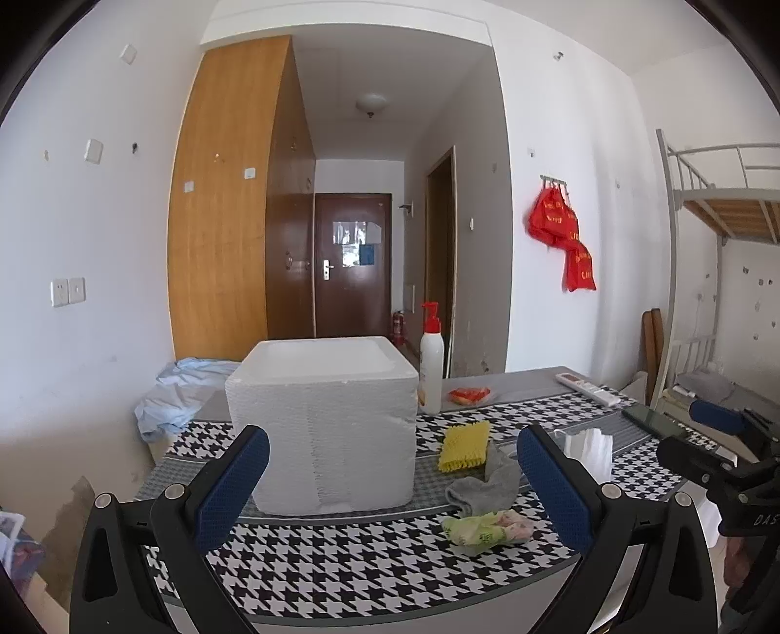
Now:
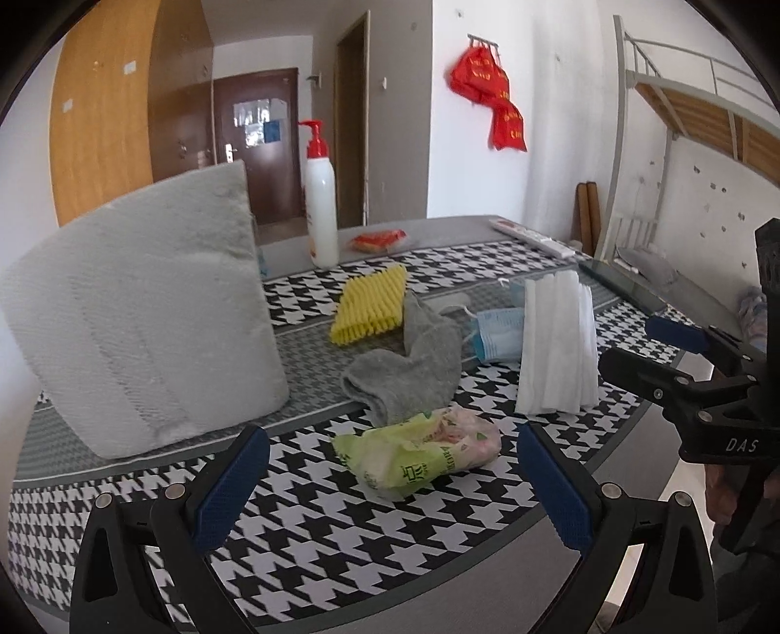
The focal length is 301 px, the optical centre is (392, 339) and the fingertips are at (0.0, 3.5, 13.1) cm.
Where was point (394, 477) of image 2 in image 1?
[475, 539]
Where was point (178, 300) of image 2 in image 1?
[373, 437]
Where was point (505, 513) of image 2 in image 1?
[531, 569]
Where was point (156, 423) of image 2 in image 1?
[326, 499]
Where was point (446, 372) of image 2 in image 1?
[509, 493]
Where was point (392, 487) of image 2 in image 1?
[472, 545]
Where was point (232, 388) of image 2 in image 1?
[384, 488]
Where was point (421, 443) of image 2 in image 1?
[490, 525]
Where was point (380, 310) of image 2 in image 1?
[472, 453]
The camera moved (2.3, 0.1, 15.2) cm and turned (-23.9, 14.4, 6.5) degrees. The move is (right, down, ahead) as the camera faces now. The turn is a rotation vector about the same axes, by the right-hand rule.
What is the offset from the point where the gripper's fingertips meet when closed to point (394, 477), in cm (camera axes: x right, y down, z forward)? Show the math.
In image 1: (475, 539)
Lens distortion: too large to triangulate
Estimated depth ~ 12.9 cm
Right of the camera ~ 0.1 cm
Down from the camera ~ 6.4 cm
Offset = (right, down, depth) - fingertips = (0.1, 6.4, 12.9) - (0.0, 3.5, 13.1) = (0.1, 2.9, -0.2) cm
Would closing now pinch that exact spot? no
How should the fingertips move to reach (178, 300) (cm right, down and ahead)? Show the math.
In image 1: (373, 437)
Lens distortion: too large to triangulate
Estimated depth ~ 12.0 cm
Right of the camera ~ -10.6 cm
Down from the camera ~ -1.9 cm
Offset = (right, down, depth) - fingertips = (-10.6, -1.9, 12.0) - (0.0, 3.5, 13.1) = (-10.6, -5.4, -1.1) cm
Would closing now pinch that exact spot? no
